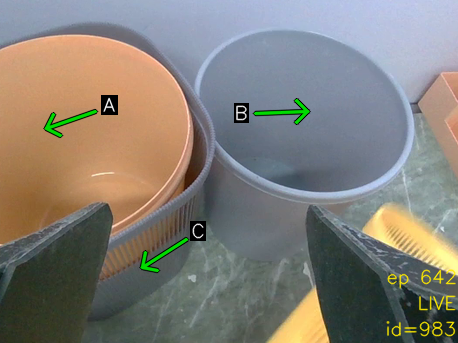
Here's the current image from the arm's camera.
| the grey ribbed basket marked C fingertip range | 27.8cm |
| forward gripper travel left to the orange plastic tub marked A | 24.9cm |
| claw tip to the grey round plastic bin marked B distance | 43.4cm |
